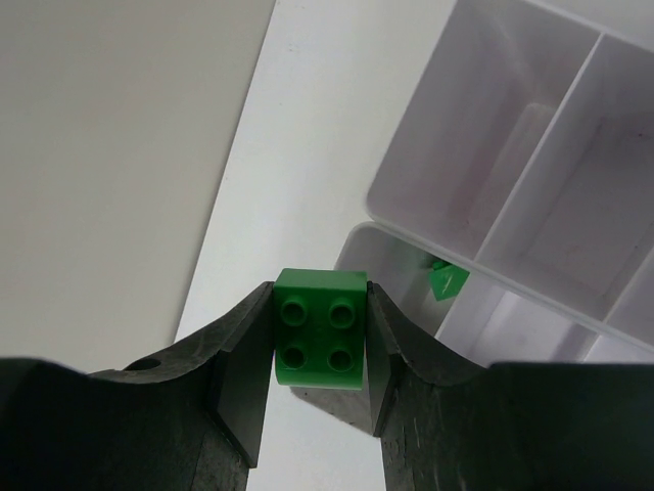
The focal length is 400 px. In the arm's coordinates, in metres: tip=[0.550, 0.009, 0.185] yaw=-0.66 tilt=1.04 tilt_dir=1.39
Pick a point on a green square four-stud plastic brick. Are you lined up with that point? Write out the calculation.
Green square four-stud plastic brick: at (319, 304)
Going straight down, the gripper lands at: (452, 274)
Gap right in the image ≈ 0.011 m (measured in the arm's xy plane; from this camera angle, the point appears left of the landing spot)
Gap up in the image ≈ -0.001 m
Image right, in the arm's axes = (cos(yaw), sin(yaw)) = (cos(-0.66), sin(-0.66)) = (0.790, -0.613)
Image up, in the arm's axes = (-sin(yaw), cos(yaw)) = (0.613, 0.790)
Move = gap right × image right + gap up × image up = 0.011 × (0.790, -0.613) + (-0.001) × (0.613, 0.790) = (0.008, -0.008) m
New position = tip + move = (0.550, 0.009) + (0.008, -0.008) = (0.558, 0.001) m
Distance to move = √(0.008² + (-0.008)²) = 0.011 m
Lined up (within 0.02 m)? 0.011 < 0.02, so yes
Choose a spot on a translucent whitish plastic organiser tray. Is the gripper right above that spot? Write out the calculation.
Translucent whitish plastic organiser tray: at (468, 163)
Going straight down, the gripper lands at: (452, 274)
Gap right in the image ≈ 0.013 m
Gap up in the image ≈ 0.066 m
Image right, in the arm's axes = (cos(yaw), sin(yaw)) = (cos(-0.66), sin(-0.66)) = (0.790, -0.613)
Image up, in the arm's axes = (-sin(yaw), cos(yaw)) = (0.613, 0.790)
Move = gap right × image right + gap up × image up = 0.013 × (0.790, -0.613) + 0.066 × (0.613, 0.790) = (0.051, 0.044) m
New position = tip + move = (0.550, 0.009) + (0.051, 0.044) = (0.601, 0.053) m
Distance to move = √(0.051² + 0.044²) = 0.067 m
Lined up (within 0.02 m)? 0.067 ≥ 0.02, so no
